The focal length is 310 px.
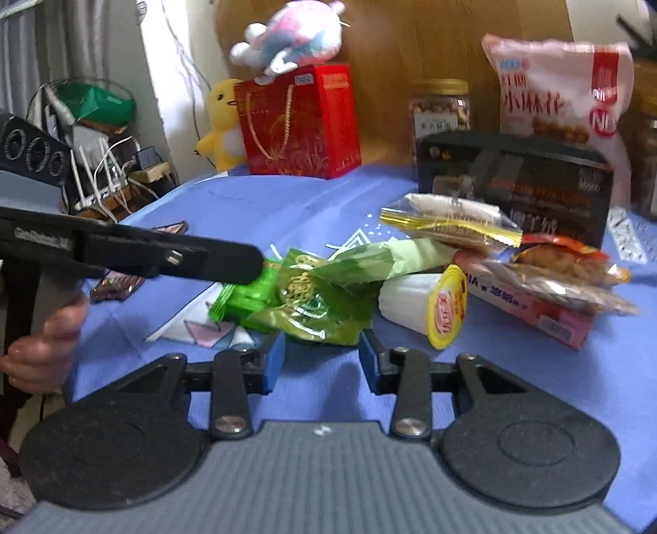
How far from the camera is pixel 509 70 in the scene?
10.12 inches

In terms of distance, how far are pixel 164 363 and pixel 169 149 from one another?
29.35 inches

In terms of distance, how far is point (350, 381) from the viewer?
15.2 centimetres

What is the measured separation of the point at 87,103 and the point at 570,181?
1.004 metres

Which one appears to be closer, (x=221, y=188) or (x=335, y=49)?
(x=335, y=49)

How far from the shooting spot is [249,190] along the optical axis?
0.473 m

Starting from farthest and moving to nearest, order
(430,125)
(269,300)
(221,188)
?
(221,188) → (430,125) → (269,300)

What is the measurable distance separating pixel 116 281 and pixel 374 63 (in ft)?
1.546

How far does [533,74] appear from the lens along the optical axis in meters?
0.231

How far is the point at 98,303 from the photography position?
0.260m

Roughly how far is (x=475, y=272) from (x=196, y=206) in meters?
0.443

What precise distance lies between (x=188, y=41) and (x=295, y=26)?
0.464 metres

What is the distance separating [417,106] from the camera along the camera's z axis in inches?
12.43

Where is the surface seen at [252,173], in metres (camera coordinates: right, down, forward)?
(-0.132, -0.173, 0.546)

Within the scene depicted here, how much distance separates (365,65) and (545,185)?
36.5cm

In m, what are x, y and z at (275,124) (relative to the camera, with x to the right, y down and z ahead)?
(-0.077, -0.230, 0.458)

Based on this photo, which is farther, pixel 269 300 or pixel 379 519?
pixel 269 300

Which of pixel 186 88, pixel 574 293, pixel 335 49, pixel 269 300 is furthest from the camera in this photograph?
pixel 186 88

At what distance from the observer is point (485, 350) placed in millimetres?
148

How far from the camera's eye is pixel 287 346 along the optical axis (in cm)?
18.0

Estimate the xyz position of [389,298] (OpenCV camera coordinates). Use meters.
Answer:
(0.036, 0.017, 0.160)

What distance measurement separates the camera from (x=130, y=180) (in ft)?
2.344
